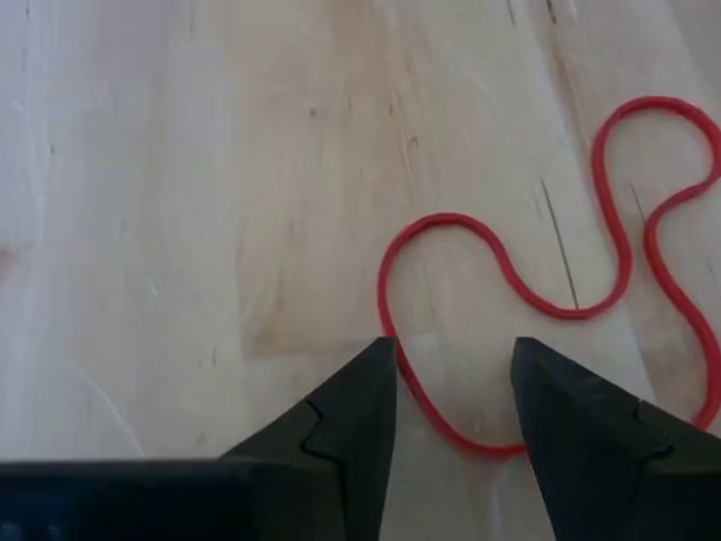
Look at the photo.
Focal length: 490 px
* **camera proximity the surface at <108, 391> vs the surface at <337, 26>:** surface at <108, 391>
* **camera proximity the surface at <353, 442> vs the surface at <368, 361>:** surface at <353, 442>
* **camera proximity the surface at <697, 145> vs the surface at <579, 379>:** surface at <579, 379>
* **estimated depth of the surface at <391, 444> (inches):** 3.6
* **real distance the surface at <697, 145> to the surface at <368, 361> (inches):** 4.2
